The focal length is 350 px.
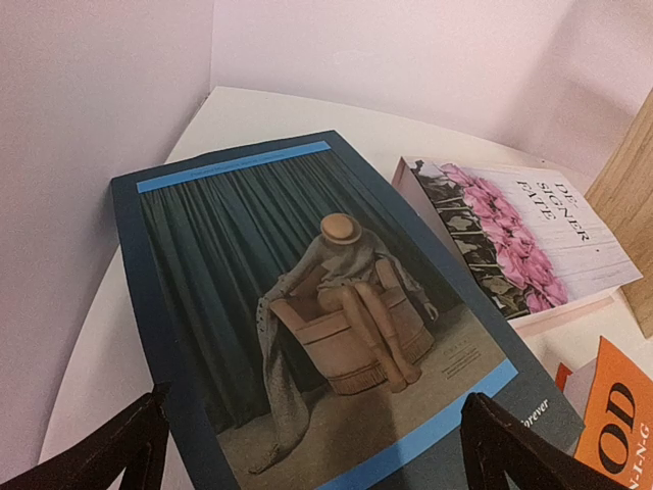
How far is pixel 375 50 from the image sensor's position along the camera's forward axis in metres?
0.382

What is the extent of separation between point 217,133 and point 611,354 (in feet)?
1.261

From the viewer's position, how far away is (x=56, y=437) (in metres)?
0.125

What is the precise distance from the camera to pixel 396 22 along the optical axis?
355 mm

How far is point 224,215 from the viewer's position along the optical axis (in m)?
0.194

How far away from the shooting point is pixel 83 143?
0.529ft

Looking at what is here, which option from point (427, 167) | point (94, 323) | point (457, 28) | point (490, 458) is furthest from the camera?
point (457, 28)

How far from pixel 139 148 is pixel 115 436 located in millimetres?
229

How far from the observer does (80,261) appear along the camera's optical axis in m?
0.175

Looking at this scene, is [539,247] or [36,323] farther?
[539,247]

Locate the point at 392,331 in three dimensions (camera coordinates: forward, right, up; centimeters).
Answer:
(16.0, 3.6, -4.4)

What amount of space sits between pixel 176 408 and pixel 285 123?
1.015ft

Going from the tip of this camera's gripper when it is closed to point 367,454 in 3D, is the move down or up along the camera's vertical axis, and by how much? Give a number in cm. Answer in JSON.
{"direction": "down", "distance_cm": 3.4}

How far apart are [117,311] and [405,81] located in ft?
1.342

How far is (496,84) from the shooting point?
401 mm

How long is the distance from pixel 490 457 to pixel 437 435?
5.8 centimetres

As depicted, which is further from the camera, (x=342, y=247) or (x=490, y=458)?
(x=342, y=247)

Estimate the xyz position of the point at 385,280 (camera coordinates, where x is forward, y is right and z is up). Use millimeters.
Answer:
(179, 36, -22)

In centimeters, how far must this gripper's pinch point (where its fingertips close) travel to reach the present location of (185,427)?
6.1

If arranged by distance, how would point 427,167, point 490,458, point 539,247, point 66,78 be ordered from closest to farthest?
point 490,458, point 66,78, point 539,247, point 427,167

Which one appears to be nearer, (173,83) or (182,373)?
(182,373)

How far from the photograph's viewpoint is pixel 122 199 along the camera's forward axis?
19.1 centimetres

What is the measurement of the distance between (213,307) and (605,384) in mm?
235

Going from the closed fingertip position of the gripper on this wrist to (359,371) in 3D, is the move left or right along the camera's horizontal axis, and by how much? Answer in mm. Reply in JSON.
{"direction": "right", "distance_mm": 19}

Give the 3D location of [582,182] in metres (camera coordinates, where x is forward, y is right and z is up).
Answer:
(0.440, 0.423, 0.091)

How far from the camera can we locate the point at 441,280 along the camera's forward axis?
18.4 cm

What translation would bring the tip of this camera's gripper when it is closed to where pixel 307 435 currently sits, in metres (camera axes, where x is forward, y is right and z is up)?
(0.030, -0.003, -0.025)
